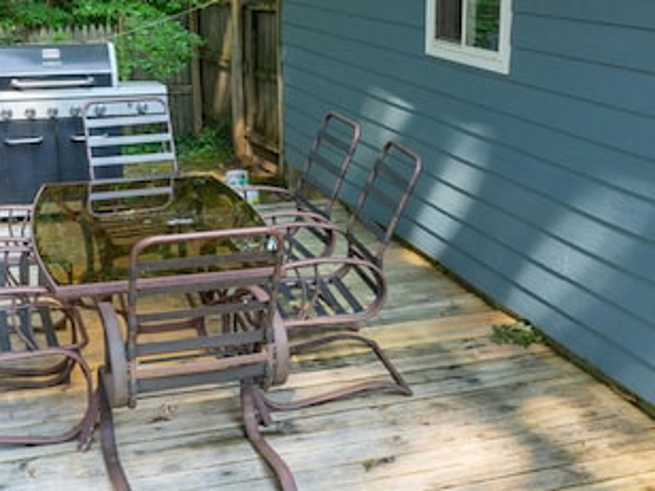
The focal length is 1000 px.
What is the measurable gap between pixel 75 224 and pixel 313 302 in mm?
893

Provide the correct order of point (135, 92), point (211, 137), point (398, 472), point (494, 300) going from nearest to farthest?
point (398, 472) → point (494, 300) → point (135, 92) → point (211, 137)

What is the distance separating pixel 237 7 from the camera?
8.55m

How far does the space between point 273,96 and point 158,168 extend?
1.16 metres

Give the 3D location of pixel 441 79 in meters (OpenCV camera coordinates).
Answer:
(0.58, -0.84, 5.04)

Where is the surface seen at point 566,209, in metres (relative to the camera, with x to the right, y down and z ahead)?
(0.97, -0.15, 4.04)

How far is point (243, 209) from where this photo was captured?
12.3ft

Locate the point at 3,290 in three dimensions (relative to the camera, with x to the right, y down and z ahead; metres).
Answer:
(-1.05, 0.14, 3.31)

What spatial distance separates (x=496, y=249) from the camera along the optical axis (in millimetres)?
4640

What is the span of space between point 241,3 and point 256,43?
0.37m

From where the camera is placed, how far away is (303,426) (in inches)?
138

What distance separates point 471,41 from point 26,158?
2778mm

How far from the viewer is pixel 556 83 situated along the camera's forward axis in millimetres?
4040

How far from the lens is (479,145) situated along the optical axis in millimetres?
4708

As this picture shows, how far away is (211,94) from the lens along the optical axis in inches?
375

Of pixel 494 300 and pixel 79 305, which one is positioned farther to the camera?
pixel 494 300

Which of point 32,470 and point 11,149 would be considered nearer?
point 32,470

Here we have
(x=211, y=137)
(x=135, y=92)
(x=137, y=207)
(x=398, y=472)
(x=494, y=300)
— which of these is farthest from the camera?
(x=211, y=137)

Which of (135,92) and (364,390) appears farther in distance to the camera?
(135,92)

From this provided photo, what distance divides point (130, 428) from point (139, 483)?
395 mm

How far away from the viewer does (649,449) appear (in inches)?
132

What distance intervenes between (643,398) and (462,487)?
3.01 feet

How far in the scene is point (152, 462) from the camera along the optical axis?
3264mm
